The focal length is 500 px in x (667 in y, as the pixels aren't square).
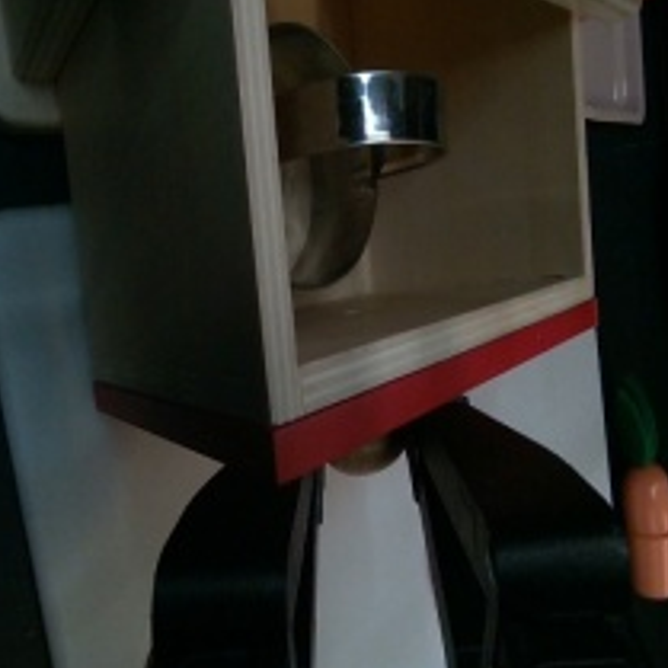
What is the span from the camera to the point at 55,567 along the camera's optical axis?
0.125 metres

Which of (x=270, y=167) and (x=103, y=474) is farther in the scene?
(x=103, y=474)

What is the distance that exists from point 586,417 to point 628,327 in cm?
8.8

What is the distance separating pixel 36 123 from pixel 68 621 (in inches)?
3.65

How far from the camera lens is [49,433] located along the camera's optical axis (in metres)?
0.124

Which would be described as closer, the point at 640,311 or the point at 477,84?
the point at 477,84

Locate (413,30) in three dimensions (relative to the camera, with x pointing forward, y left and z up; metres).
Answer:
(0.157, -0.025, 0.072)

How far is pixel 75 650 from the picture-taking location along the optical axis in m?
0.127

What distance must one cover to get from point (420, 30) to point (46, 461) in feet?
0.459

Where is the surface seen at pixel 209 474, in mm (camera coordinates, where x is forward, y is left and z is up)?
(147, 36, -31)

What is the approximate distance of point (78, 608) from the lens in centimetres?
12.7

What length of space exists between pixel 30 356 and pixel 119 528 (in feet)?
0.131

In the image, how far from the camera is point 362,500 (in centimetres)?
18.1

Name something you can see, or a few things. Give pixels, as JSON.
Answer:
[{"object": "drawer", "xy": [356, 417]}]

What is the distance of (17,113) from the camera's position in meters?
0.121

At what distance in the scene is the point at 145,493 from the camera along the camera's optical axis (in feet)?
0.449

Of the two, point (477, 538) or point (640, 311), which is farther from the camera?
point (640, 311)

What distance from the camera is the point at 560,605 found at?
0.230 ft
